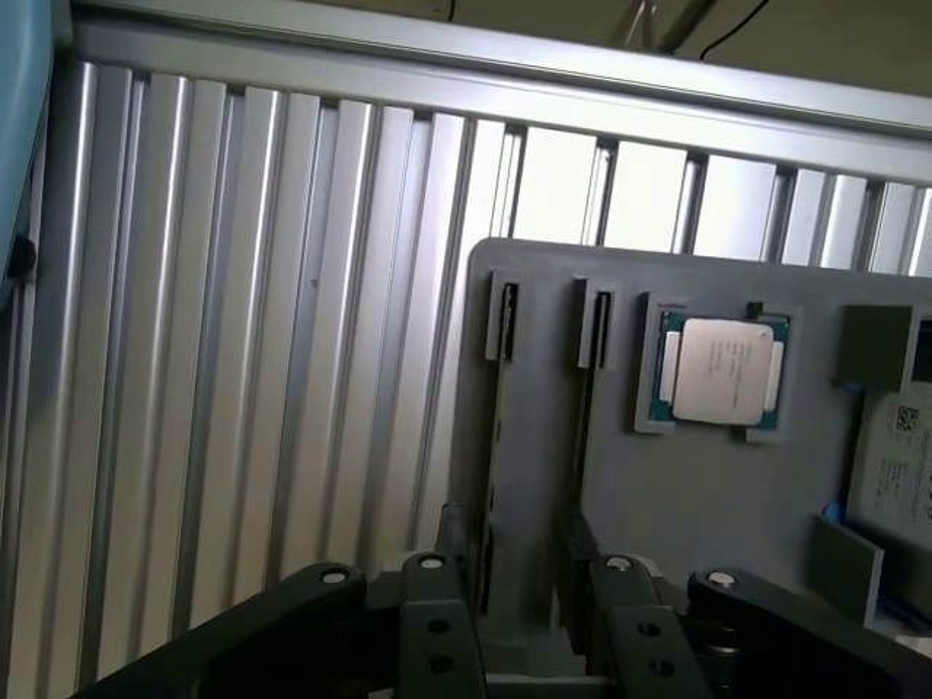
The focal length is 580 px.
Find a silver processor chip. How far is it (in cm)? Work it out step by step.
Location: (723, 367)
Edge pixels: (717, 422), (730, 321)
Size in pixels = √((730 - 717)² + (422 - 321)²) = 102 px
Physical size ≈ 4.1 cm
Depth = focal length × physical size / size in pixels = 580 × 4.1 / 102 = 23.3 cm
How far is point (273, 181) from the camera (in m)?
0.248
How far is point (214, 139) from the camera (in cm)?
24.6
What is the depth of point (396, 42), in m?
0.240
